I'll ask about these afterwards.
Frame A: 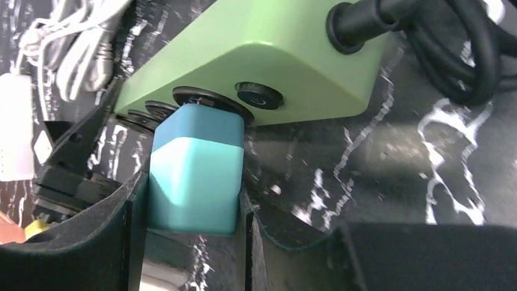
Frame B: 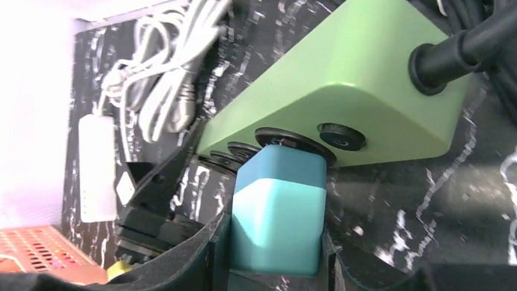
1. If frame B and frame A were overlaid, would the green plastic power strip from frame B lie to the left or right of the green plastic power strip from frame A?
right
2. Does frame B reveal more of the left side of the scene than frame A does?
yes
